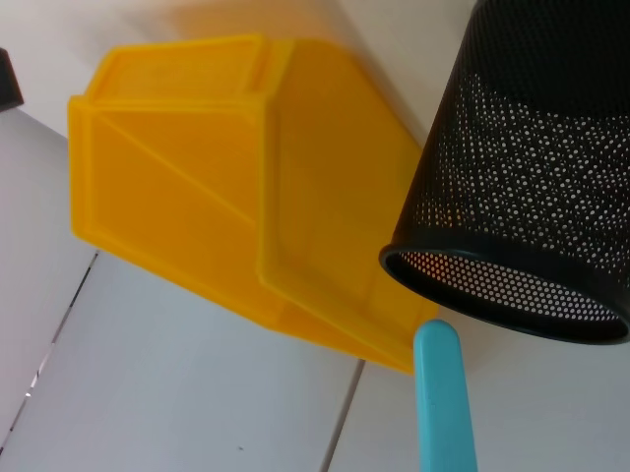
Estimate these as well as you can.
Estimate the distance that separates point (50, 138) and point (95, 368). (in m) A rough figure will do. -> 0.25 m.
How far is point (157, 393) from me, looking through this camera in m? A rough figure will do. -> 0.55 m.
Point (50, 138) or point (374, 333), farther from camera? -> Point (50, 138).
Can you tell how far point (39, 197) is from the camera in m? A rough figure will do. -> 0.66 m.
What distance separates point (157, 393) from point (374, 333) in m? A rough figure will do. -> 0.31 m.
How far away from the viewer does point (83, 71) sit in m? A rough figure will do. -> 0.44 m.
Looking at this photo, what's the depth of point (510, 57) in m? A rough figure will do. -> 0.19 m.
